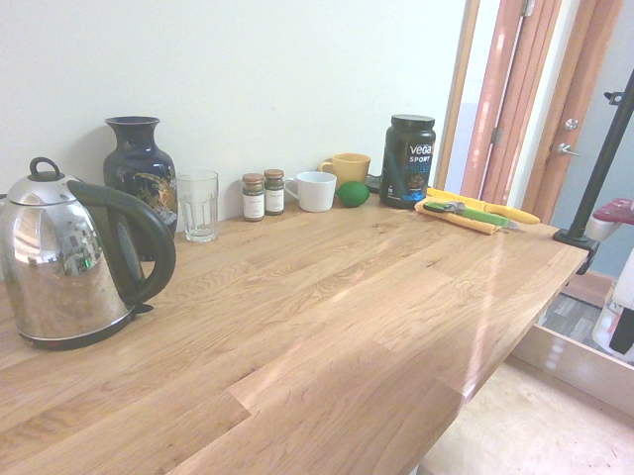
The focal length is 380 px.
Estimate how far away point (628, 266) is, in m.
0.376
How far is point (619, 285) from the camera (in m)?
0.383
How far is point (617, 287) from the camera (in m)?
0.385
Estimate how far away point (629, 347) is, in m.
0.465
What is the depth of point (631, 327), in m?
0.455
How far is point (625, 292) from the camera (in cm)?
38.0
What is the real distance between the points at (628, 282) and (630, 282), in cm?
0.2
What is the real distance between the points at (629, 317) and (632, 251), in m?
0.128
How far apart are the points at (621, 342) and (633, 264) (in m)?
0.157
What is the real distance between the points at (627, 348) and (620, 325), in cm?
3.3
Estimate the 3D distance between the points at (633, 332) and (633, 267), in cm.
13.7
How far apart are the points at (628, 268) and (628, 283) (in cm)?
1.5
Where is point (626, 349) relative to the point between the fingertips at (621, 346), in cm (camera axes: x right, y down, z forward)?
-0.3, 0.0, -1.1
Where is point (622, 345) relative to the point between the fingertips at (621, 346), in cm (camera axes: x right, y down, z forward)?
-0.6, -0.4, -1.0
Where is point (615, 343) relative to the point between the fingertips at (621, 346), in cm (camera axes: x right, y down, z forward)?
-1.1, -0.5, -0.4
